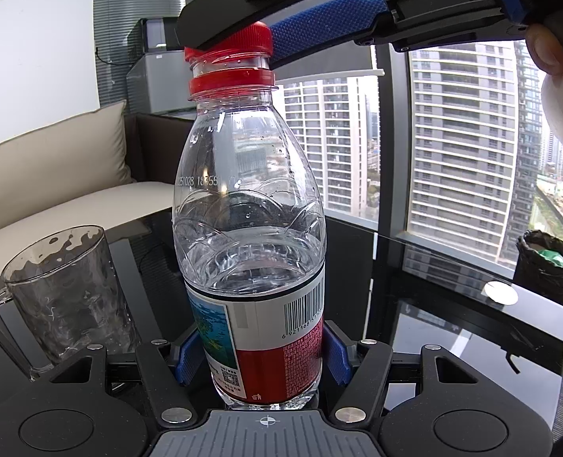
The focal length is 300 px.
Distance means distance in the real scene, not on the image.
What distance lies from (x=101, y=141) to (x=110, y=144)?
0.050m

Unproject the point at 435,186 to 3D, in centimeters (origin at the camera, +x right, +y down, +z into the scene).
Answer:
(65.3, -19.2, 112.2)

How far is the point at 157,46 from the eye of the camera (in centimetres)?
130.3

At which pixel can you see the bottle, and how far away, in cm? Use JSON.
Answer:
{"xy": [248, 228], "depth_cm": 9.8}

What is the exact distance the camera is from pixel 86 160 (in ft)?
3.444

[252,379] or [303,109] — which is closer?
[252,379]

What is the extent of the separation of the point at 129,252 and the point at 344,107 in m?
1.154

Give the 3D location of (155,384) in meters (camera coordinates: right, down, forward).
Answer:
(-0.036, 0.045, 0.071)

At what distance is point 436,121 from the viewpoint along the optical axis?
3.350 feet

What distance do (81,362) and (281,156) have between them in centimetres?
10.0

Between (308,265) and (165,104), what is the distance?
163.7cm

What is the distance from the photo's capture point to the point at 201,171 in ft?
0.325

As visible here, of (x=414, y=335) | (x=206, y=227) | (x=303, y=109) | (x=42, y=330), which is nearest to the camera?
(x=206, y=227)

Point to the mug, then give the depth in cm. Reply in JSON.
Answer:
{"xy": [67, 294], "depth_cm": 13.3}

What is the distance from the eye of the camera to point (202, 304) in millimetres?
107

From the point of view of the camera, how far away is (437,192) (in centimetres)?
112.4

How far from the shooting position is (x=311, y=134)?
1452 millimetres

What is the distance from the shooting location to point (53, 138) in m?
0.933
